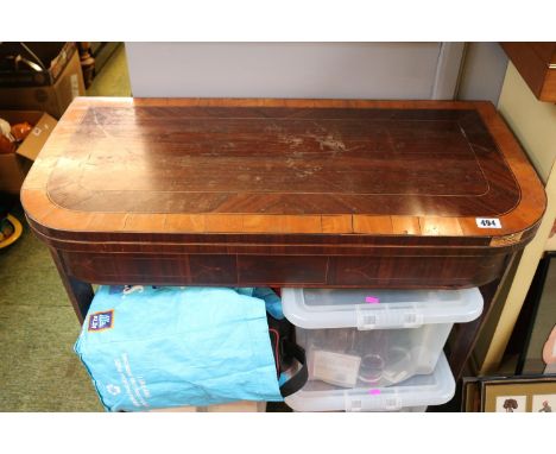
| the wooden card table size along longest axis | 3 feet |
